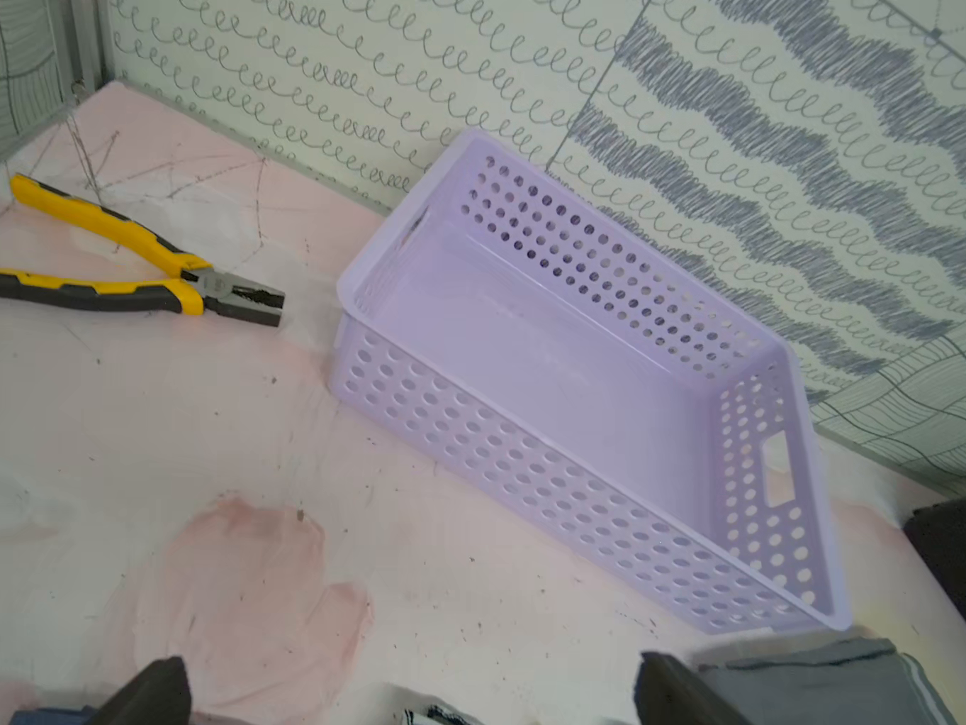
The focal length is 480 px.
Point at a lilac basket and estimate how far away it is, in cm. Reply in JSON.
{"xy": [536, 350], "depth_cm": 40.9}
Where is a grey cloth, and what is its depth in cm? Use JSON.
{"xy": [843, 701], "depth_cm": 32.8}
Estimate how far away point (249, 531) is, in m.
0.255
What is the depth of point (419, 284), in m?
0.399
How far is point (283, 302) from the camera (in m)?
0.326
